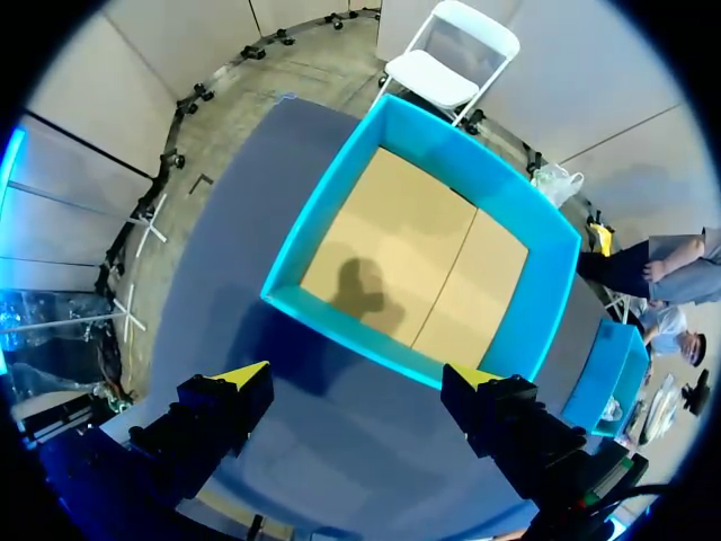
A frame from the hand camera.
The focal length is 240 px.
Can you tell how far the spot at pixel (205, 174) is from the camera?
1.131 m

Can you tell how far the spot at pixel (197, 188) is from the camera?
1.128 m

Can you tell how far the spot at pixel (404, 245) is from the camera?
0.381 m

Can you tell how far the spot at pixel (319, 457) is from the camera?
0.374 m

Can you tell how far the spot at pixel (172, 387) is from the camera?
0.362 m

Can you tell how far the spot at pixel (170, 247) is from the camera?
1.111 m

